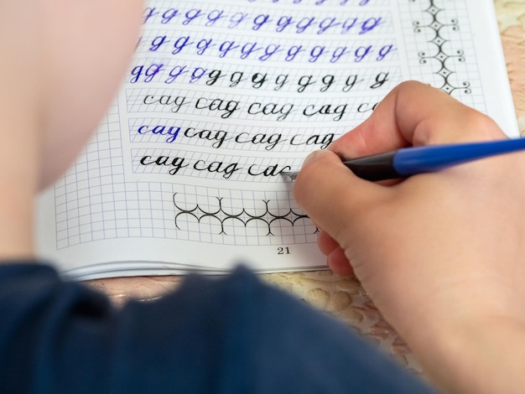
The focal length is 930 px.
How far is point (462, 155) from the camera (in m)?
0.33
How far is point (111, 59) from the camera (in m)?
0.35
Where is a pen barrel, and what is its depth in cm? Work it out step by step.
Pixel: (374, 167)
Edge pixels: (343, 163), (395, 168)
Apparent size = sqrt((395 - 343)^2 + (168 - 163)^2) = 52 px
True size ≈ 2.0 cm
Depth = focal length * true size / apparent size = 930 * 2.0 / 52 = 35.8 cm
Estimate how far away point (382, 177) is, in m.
0.35
